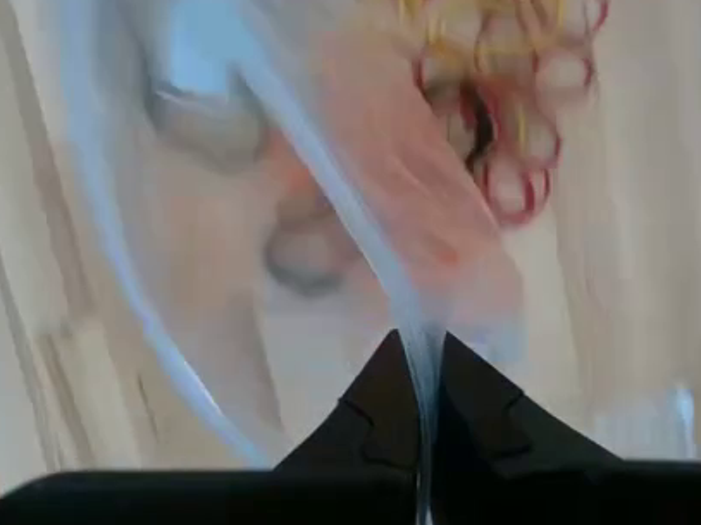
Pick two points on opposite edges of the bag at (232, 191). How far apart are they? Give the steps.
True size: about 19.8 cm
Edge pixels: (107, 254), (423, 96)
Size in the image = sqrt((423 - 107)^2 + (254 - 96)^2) = 353 px
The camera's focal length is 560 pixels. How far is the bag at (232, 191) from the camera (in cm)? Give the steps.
Depth = focal length * true size / size in the image = 560 * 19.8 / 353 = 31.4 cm
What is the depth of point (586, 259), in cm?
32.4
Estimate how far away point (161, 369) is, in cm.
32.5
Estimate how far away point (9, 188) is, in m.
0.31
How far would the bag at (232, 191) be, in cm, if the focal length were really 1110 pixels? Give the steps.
Depth = focal length * true size / size in the image = 1110 * 19.8 / 353 = 62.3 cm
